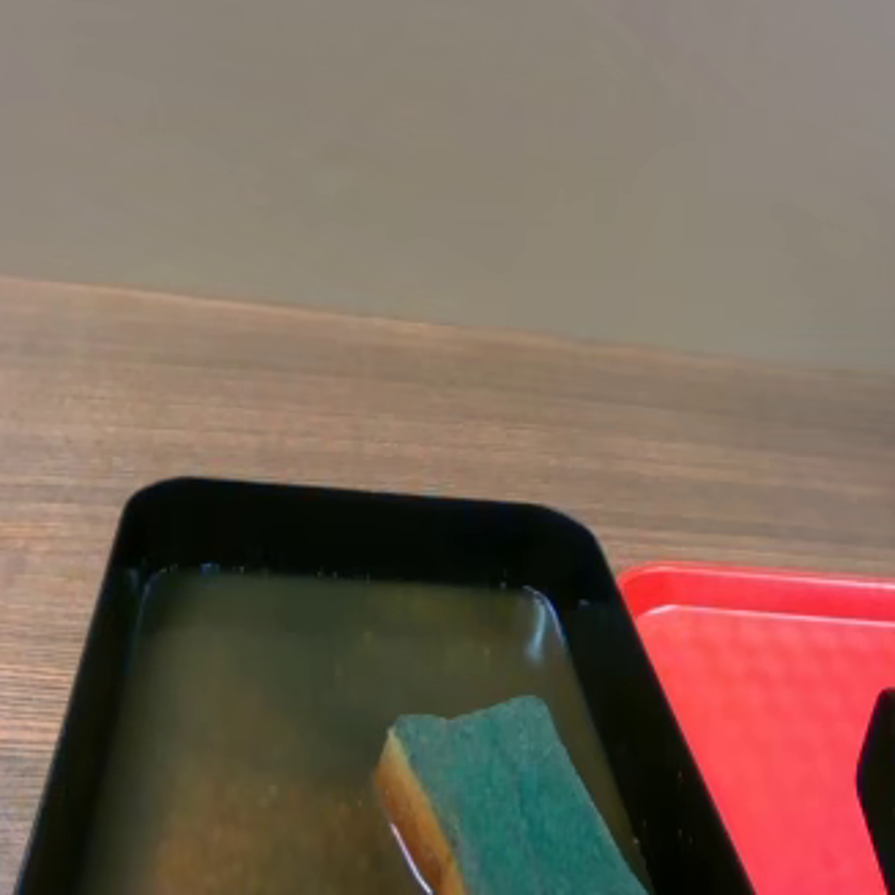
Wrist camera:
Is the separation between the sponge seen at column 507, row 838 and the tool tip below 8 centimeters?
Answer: No
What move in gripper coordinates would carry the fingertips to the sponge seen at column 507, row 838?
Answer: Right 2.4 centimeters; down 13.8 centimeters; forward 9.9 centimeters
